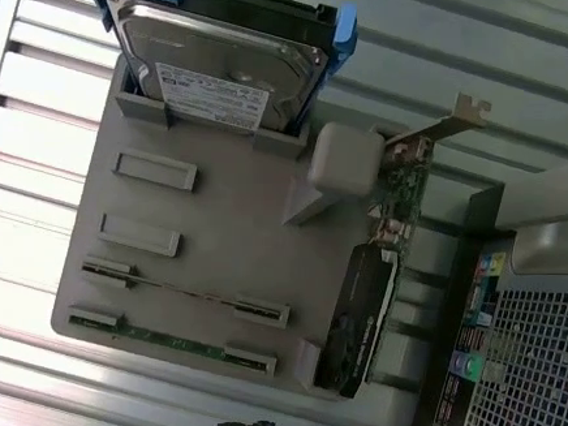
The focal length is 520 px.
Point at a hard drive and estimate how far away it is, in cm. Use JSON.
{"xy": [236, 56], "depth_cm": 23.6}
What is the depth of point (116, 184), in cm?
36.0
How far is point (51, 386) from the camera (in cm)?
37.1
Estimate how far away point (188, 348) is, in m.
0.348
